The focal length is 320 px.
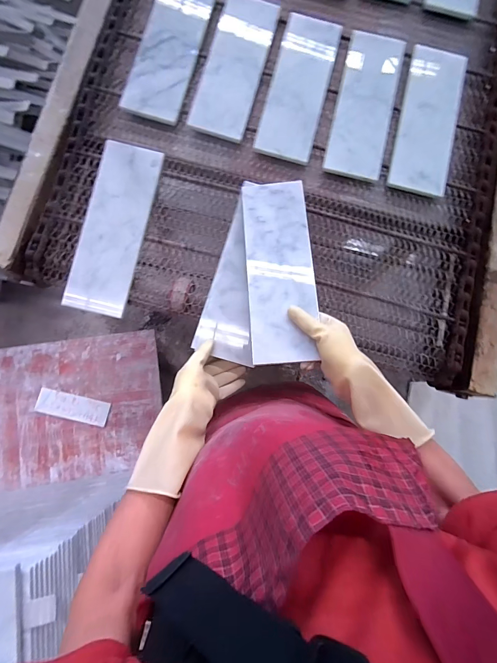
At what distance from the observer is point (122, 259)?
571 millimetres

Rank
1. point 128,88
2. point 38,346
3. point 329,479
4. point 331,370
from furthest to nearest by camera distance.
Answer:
point 38,346 → point 128,88 → point 331,370 → point 329,479

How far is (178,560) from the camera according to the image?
0.194 meters

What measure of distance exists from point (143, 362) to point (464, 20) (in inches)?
48.92

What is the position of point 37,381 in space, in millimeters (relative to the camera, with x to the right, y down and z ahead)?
(-720, 171, 1095)

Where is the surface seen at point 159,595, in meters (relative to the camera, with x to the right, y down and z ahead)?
(-0.049, 0.146, 0.177)

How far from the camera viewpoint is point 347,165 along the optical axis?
60.4cm

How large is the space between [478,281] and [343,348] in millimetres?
372

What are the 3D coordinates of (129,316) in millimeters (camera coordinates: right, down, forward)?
(-497, -63, 1339)

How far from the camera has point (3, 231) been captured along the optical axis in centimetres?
56.5

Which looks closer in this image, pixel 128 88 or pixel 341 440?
pixel 341 440

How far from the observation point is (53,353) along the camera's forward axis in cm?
112.2

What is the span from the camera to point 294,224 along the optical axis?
0.532m

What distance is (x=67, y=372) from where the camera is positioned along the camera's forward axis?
1105 millimetres

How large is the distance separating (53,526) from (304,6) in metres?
1.211

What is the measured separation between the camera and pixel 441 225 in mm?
624

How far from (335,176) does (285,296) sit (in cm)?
29.8

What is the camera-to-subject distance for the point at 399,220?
2.027ft

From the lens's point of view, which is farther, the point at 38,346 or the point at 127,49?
the point at 38,346

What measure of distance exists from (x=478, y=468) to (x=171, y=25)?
169.2cm

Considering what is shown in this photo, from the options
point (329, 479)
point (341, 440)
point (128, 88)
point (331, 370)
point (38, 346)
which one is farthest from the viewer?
point (38, 346)

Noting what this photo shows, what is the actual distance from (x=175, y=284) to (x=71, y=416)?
2.526ft
